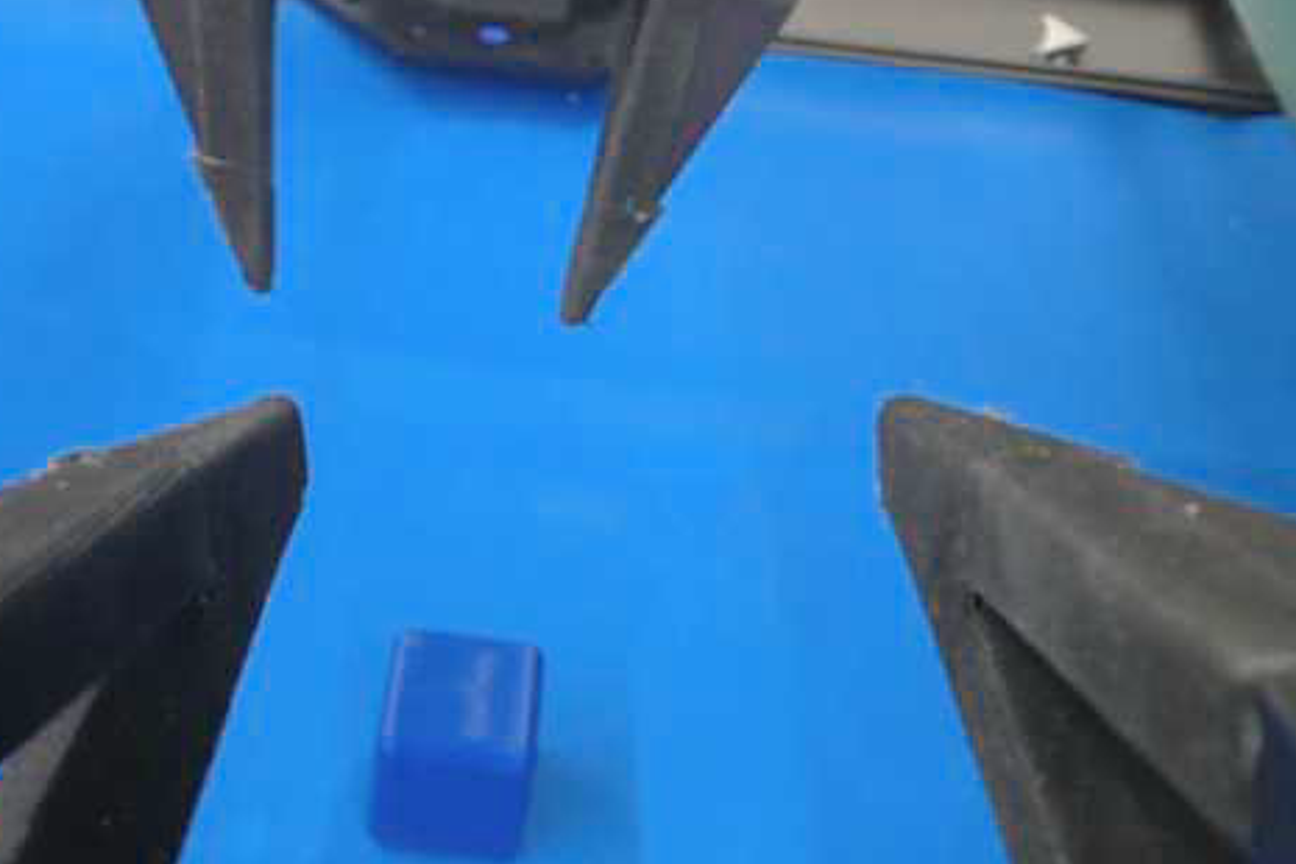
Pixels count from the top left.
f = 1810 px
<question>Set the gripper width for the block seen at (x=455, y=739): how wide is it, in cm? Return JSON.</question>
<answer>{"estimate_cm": 3.7}</answer>
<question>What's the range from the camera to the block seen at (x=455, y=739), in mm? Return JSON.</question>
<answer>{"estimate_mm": 428}</answer>
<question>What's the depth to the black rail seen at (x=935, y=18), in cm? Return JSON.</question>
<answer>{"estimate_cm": 86.2}</answer>
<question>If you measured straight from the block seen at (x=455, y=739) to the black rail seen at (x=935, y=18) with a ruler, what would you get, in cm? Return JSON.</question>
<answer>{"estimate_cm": 53.7}</answer>
